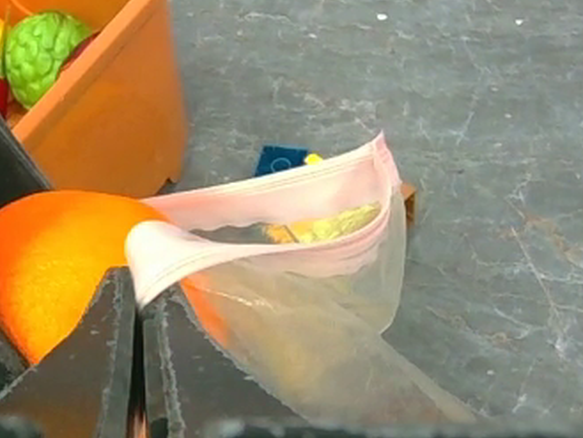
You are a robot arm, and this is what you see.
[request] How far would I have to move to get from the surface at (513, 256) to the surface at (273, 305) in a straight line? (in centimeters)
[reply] Approximately 34.8 centimeters.
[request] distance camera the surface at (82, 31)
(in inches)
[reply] Approximately 19.9 inches.
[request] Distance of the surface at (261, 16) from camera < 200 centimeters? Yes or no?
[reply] Yes.
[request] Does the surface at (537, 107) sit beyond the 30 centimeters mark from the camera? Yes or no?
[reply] Yes.
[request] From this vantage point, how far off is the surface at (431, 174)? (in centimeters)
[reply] Approximately 51.5 centimeters.
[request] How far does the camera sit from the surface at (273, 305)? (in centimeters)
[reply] Approximately 15.1 centimeters.
